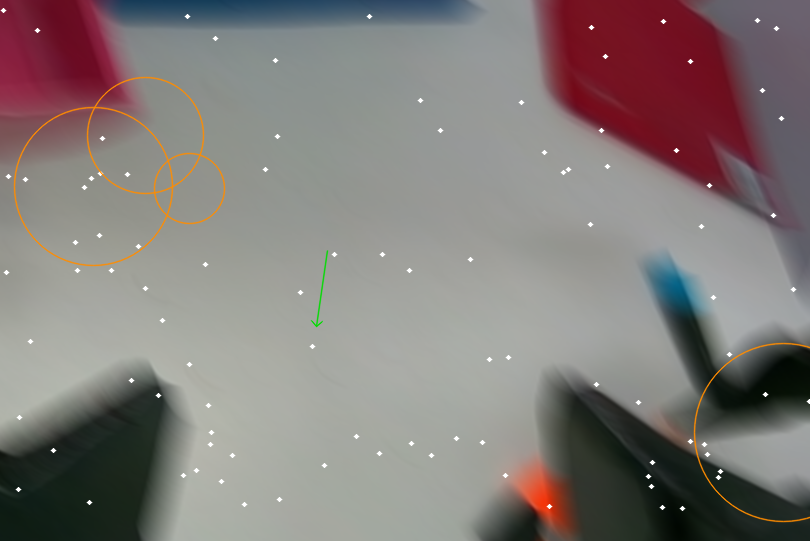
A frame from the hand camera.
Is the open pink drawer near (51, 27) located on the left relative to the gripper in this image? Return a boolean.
true

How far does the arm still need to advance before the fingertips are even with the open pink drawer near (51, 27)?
about 17.3 cm

